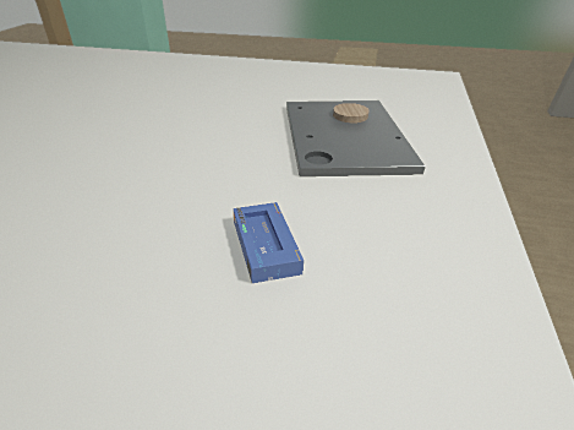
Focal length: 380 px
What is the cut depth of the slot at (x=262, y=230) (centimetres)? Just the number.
0.5
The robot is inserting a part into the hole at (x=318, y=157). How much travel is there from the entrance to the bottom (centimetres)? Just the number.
0.6
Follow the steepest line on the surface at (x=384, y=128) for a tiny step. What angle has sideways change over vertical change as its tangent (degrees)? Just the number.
90
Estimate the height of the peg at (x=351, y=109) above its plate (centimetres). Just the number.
0.8
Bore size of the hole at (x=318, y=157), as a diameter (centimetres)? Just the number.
2.8
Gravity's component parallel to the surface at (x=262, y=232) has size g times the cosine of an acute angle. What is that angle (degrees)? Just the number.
90
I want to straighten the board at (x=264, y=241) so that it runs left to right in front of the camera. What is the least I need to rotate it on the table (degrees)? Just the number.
74
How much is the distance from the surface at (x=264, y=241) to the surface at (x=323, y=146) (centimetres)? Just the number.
16.5
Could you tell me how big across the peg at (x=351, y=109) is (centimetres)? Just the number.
4.1
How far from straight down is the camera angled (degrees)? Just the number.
54
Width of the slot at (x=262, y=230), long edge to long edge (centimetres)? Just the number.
1.8
